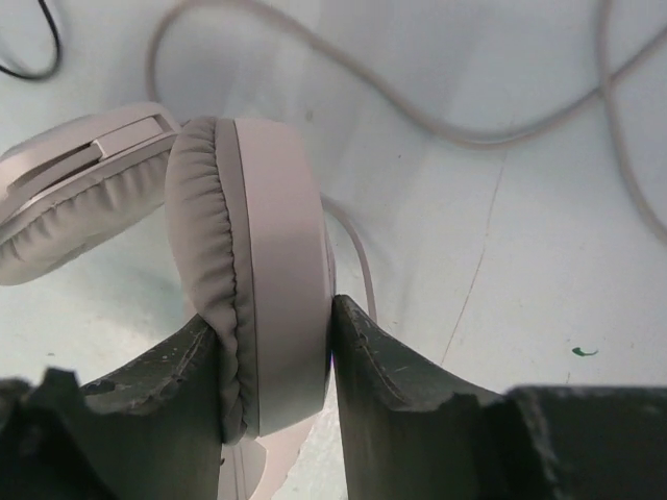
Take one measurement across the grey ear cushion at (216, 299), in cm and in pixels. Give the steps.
True span ~ 9.4 cm
Edge pixels: (196, 118), (232, 441)
Span in pixels = sqrt((232 - 196)**2 + (441 - 118)**2) = 325 px
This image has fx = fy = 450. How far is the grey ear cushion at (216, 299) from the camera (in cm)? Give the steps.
Depth = focal length * true span / span in pixels = 450 * 9.4 / 325 = 13.0 cm
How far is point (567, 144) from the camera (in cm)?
23.7
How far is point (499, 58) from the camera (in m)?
0.237
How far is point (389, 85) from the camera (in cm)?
25.0
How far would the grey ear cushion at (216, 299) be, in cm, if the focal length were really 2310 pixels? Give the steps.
Depth = focal length * true span / span in pixels = 2310 * 9.4 / 325 = 66.8 cm
